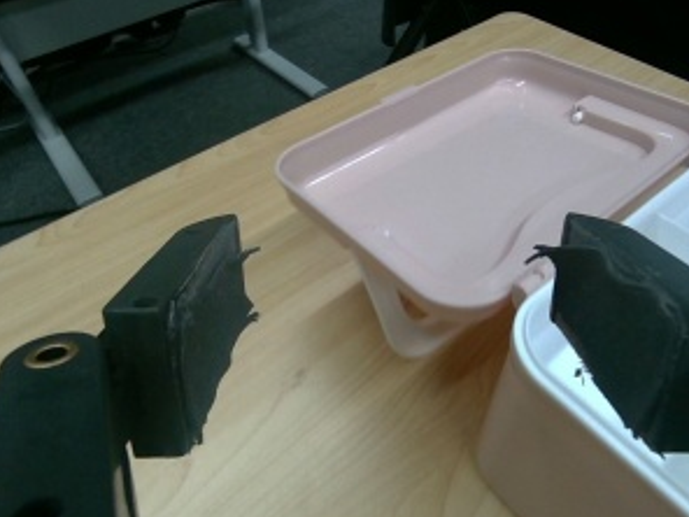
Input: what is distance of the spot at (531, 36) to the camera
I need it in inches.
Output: 23.5in.
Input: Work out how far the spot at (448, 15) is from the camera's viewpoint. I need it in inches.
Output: 57.9in.
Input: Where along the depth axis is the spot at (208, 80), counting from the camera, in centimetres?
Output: 180.6cm.
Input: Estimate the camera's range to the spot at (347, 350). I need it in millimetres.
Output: 329mm.
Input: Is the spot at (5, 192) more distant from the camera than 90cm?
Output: Yep.
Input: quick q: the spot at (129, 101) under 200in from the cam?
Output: Yep.
